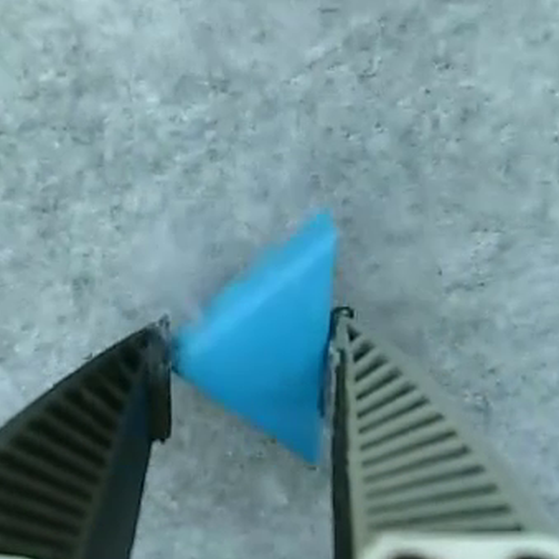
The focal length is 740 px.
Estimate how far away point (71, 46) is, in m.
0.109
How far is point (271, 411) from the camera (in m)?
0.127
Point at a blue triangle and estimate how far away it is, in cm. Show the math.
Location: (266, 340)
Opposite edges: (183, 327), (327, 339)
Size in pixels = sqrt((327 - 183)^2 + (339 - 327)^2) = 144 px
Real size ≈ 2.6 cm
Depth = focal length * real size / size in pixels = 740 * 2.6 / 144 = 13.4 cm
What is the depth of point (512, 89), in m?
0.118
